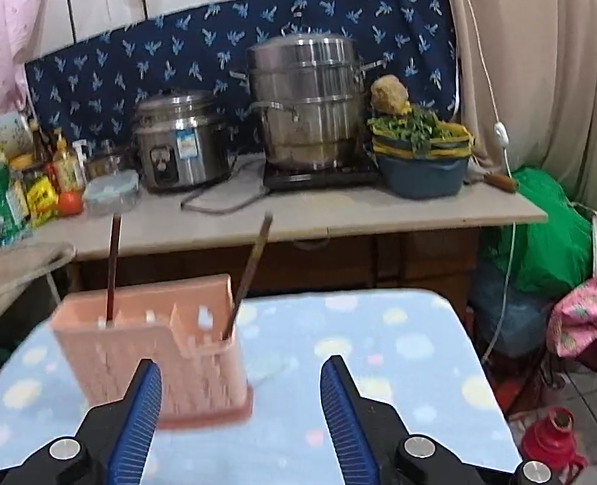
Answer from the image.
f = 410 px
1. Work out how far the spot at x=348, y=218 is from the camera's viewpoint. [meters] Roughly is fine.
0.82 meters
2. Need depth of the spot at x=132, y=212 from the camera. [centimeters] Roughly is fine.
98 centimeters
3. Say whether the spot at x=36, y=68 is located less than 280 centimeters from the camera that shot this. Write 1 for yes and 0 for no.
1
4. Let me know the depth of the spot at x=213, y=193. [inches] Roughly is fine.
41 inches
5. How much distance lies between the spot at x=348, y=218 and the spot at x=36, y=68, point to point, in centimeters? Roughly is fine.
120 centimeters
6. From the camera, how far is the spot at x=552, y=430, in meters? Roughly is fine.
0.73 meters
